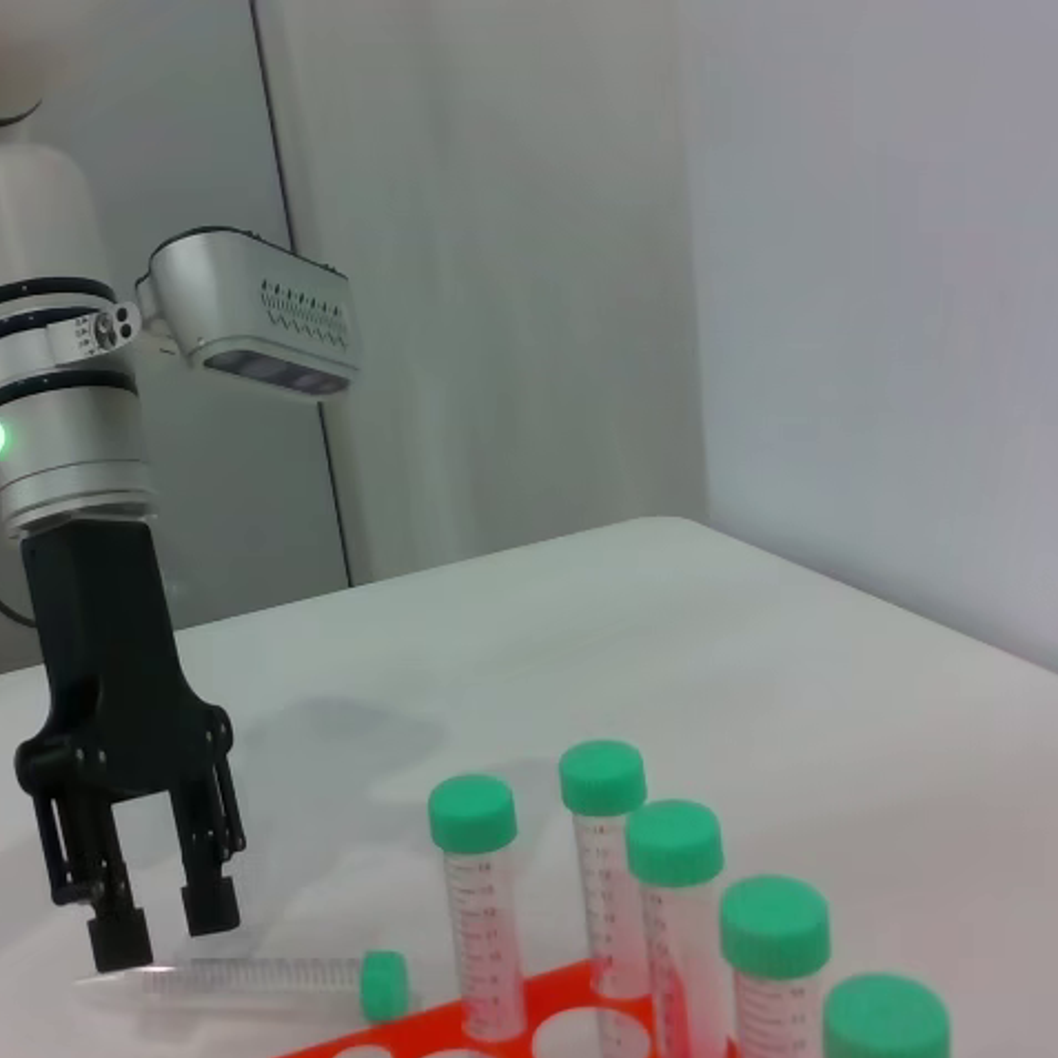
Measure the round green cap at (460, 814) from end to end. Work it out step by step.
Actual size ≈ 2.0 cm
Opposite edges: (429, 814), (513, 814)
Size in pixels = 513 - 429 = 84 px
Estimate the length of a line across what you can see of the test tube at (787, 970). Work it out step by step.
Actual size ≈ 1.6 cm
Opposite edges: (735, 970), (821, 970)
Size in pixels = 821 - 735 = 86 px
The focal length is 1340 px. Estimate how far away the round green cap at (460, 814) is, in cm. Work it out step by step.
Depth = focal length × actual size / size in pixels = 1340 × 2.0 / 84 = 31.9 cm
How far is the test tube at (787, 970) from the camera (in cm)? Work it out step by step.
Depth = focal length × actual size / size in pixels = 1340 × 1.6 / 86 = 24.9 cm
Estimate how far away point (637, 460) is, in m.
1.168
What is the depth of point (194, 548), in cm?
209.5
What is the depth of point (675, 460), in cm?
110.7
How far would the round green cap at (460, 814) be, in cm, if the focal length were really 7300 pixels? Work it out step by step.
Depth = focal length × actual size / size in pixels = 7300 × 2.0 / 84 = 173.8 cm
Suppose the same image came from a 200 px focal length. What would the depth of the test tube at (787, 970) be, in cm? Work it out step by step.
Depth = focal length × actual size / size in pixels = 200 × 1.6 / 86 = 3.7 cm
